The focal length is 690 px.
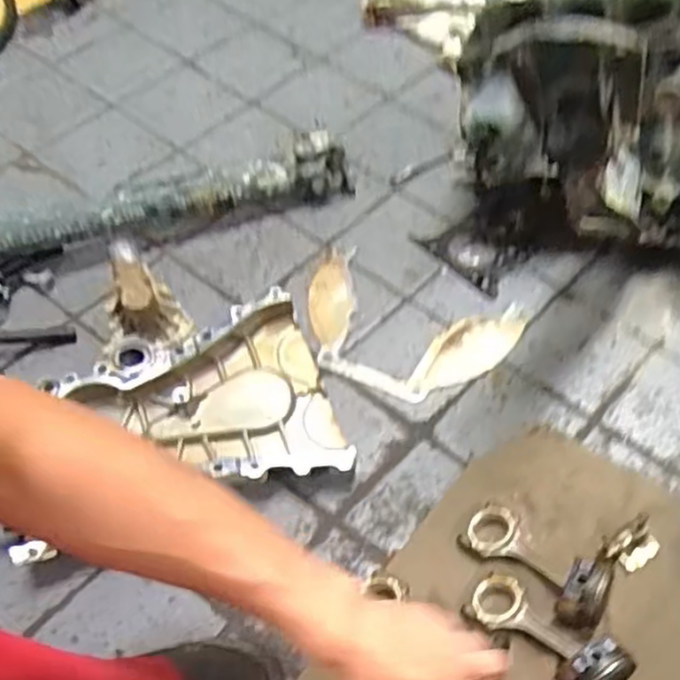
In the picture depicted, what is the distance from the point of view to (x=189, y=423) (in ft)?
2.653

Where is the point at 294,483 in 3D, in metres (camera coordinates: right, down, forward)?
(-0.047, 0.169, 0.791)

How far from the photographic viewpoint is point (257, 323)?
0.867 metres

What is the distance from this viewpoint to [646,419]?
2.600 feet

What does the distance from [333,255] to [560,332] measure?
32.6cm

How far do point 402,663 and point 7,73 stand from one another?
1.083 metres

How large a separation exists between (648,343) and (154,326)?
1.927 ft

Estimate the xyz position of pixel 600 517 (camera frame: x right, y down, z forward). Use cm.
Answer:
(28.8, 19.5, 70.6)

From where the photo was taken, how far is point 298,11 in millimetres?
1316

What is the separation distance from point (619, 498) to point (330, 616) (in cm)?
42.1

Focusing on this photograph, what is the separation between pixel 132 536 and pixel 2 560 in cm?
42.8

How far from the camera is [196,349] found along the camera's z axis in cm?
83.4

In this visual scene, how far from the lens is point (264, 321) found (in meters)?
0.871

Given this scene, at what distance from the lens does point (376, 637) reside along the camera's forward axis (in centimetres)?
44.8

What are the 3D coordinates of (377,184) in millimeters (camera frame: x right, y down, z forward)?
(69, -205, 1102)

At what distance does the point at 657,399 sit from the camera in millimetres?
807

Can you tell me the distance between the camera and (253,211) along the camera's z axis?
105.2 cm

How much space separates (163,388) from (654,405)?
1.877 feet
